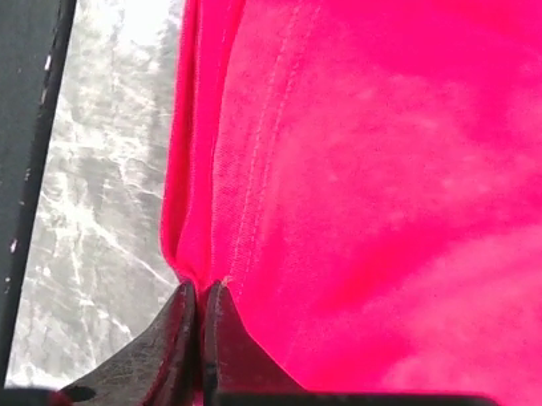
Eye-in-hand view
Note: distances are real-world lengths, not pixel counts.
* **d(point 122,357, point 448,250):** 11.9cm
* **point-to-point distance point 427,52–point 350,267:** 7.1cm
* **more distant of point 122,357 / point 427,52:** point 427,52
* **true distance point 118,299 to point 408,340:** 10.1cm
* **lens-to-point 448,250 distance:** 17.4cm
